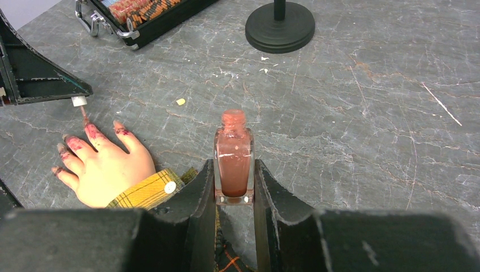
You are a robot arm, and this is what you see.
<question>narrower than 0.04 meters, the polish bottle @ (234, 158)? Answer yes or no.</question>
<answer>yes</answer>
<question>Give the true size of the polish bottle @ (234, 158) along its longest axis.</question>
<answer>0.048 meters</answer>
<question>how far the round black stand @ (281, 22) from the polish bottle @ (234, 158)</question>
<answer>0.324 meters</answer>
